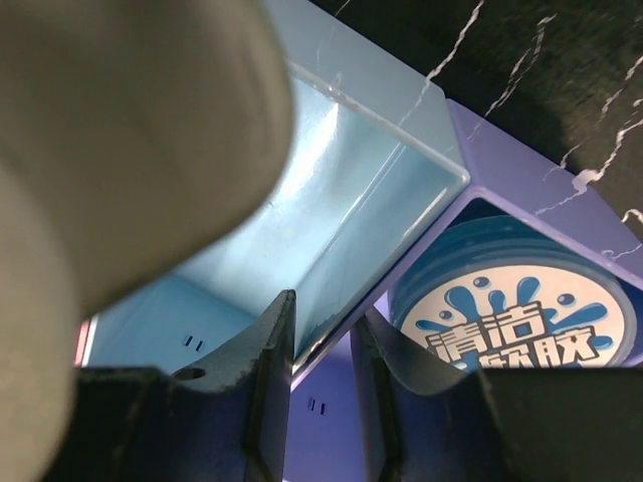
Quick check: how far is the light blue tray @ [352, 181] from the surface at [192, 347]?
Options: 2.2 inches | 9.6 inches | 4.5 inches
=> 4.5 inches
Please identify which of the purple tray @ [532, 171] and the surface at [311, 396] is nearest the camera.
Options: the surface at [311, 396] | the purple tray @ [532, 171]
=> the purple tray @ [532, 171]
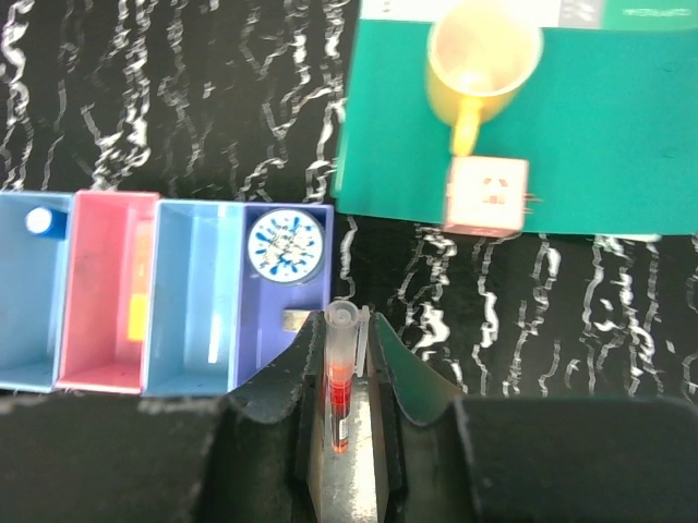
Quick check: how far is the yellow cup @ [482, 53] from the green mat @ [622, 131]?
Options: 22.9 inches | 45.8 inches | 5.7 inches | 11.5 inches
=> 5.7 inches
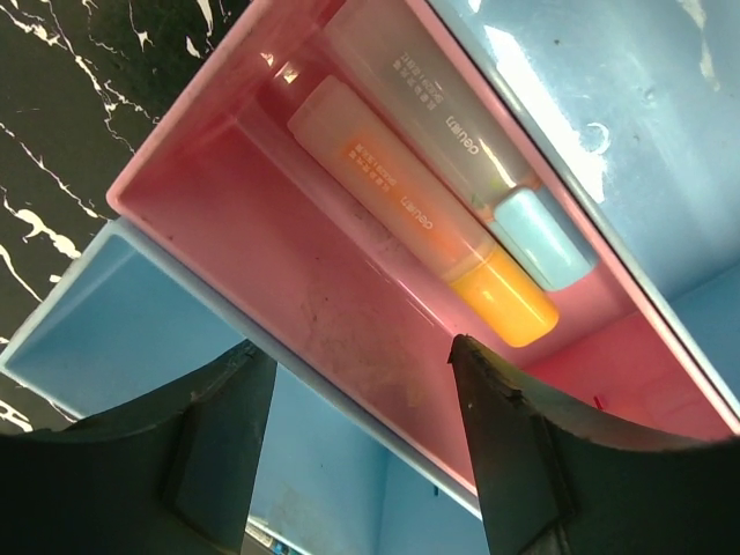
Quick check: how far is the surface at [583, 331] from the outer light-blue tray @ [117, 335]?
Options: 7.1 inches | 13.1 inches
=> 7.1 inches
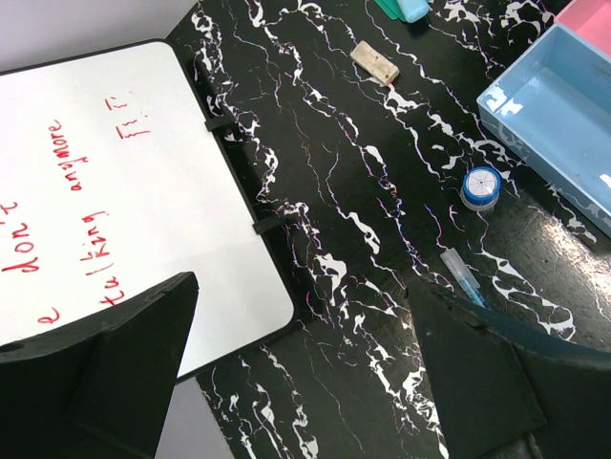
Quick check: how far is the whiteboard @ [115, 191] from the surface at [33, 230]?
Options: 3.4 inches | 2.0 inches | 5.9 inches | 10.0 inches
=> 3.4 inches
